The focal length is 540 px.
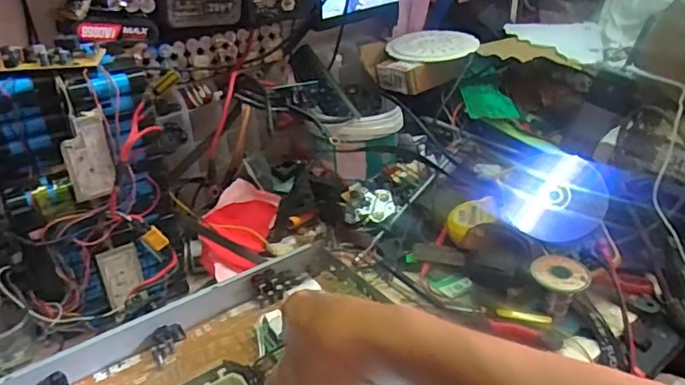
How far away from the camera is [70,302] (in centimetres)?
57.2

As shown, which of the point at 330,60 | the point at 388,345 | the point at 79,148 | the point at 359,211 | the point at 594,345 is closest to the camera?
the point at 388,345

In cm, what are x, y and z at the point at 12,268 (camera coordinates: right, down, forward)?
(-32.2, 7.4, 54.0)

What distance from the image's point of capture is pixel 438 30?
0.898m

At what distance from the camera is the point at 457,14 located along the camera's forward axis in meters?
0.915

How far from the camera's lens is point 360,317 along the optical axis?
0.329 m

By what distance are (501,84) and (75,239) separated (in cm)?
67.0

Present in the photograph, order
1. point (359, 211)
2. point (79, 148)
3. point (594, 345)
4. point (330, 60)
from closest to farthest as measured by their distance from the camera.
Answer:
point (79, 148), point (594, 345), point (359, 211), point (330, 60)

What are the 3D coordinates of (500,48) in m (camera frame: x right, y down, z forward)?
(0.250, -0.229, 0.841)

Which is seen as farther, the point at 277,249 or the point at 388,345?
the point at 277,249

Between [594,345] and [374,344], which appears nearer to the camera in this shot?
[374,344]

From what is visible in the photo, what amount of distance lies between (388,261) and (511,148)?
9.88 inches

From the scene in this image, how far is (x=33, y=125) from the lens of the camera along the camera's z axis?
1.706ft

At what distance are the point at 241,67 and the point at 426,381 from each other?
572 millimetres

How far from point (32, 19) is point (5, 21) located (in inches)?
1.08

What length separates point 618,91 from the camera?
2.414 feet

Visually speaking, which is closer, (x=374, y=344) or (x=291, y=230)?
(x=374, y=344)

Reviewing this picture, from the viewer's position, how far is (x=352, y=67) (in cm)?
86.4

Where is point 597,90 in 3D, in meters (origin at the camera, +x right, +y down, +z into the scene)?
(0.370, -0.148, 0.766)

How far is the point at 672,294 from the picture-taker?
59.9cm

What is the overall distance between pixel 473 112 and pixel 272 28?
1.040ft

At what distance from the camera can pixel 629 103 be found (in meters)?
0.741

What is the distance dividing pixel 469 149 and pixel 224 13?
1.315 feet
